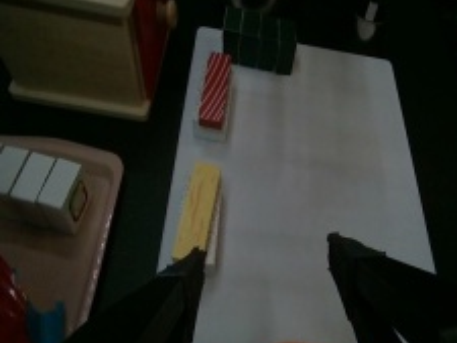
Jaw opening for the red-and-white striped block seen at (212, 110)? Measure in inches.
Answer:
1.0
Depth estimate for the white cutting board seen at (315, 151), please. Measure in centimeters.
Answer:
35.0
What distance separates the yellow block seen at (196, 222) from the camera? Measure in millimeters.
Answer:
263
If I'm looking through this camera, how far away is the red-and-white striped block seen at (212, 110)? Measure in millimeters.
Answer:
315
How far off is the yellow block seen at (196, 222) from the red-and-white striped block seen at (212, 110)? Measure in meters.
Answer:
0.096
